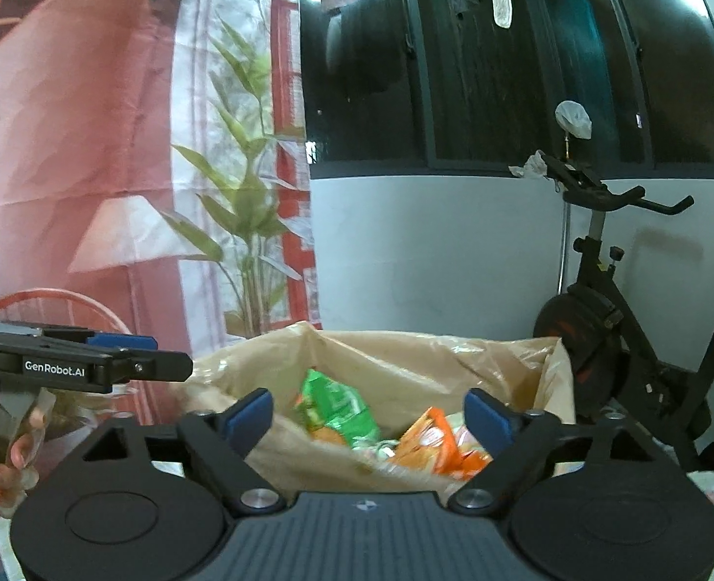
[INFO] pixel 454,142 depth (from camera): 142.0 centimeters.
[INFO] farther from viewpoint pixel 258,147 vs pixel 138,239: Pixel 258,147.
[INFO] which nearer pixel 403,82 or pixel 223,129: Pixel 223,129.
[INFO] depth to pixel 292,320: 87.6 centimeters.
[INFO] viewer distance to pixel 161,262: 59.9 centimeters.
